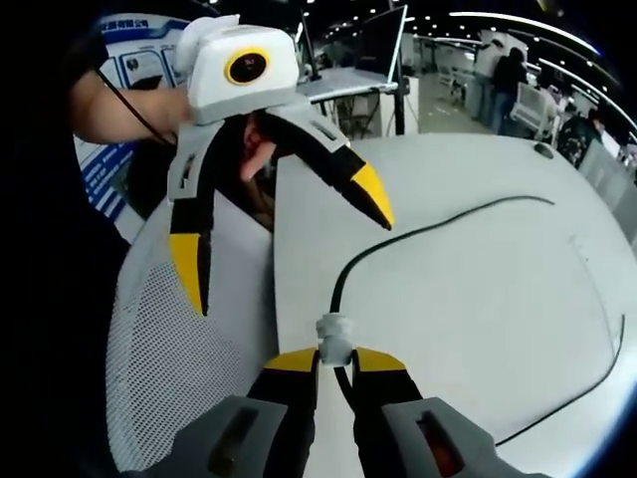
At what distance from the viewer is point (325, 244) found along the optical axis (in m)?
0.30

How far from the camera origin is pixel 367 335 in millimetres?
215

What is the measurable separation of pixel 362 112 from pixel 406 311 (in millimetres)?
2525

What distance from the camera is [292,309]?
0.25 metres

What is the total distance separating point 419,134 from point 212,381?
68.3 cm

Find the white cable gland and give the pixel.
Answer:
(335,336)

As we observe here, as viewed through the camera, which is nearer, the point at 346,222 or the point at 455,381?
the point at 455,381

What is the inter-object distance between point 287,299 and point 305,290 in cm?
2.6

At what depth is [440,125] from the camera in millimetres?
2178

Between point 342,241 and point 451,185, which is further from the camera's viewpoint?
point 451,185

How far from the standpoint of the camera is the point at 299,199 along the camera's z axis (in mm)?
378

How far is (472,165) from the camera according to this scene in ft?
1.24

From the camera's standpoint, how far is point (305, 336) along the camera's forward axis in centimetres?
22.5

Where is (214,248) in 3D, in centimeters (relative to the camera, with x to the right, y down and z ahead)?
(-14.8, 0.1, 24.6)

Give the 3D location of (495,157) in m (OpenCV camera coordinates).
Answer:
(0.450, -0.241, 0.395)

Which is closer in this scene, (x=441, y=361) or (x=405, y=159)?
(x=441, y=361)

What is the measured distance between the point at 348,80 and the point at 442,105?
367.3 cm

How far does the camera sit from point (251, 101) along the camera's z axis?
4.26 inches
